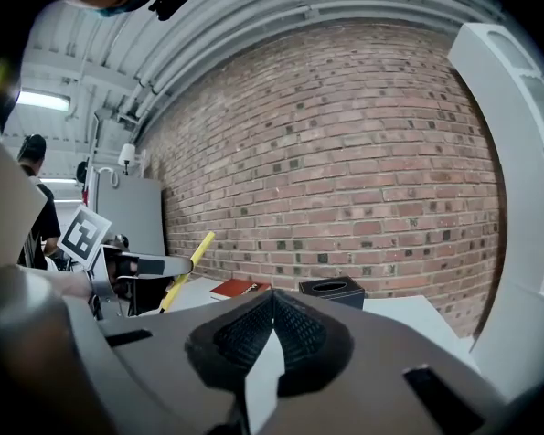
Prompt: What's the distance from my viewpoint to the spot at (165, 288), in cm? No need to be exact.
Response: Roughly 18 centimeters.

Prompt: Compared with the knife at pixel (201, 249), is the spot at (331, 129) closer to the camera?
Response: No.

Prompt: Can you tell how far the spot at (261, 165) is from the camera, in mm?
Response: Roughly 629 millimeters.

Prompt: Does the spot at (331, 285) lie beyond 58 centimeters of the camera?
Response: No.

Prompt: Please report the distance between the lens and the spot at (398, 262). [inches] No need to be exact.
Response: Roughly 16 inches.

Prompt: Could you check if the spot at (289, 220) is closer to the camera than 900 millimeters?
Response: Yes.

